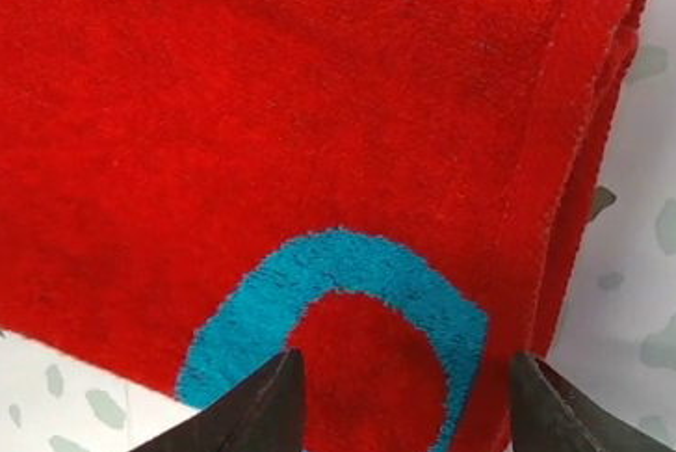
In the direction the gripper is pointing, how far off is the red towel @ column 181, row 103 (millimetres)? 53 millimetres
Say whether the arm needs to shift left or right to align with the red towel @ column 181, row 103. left
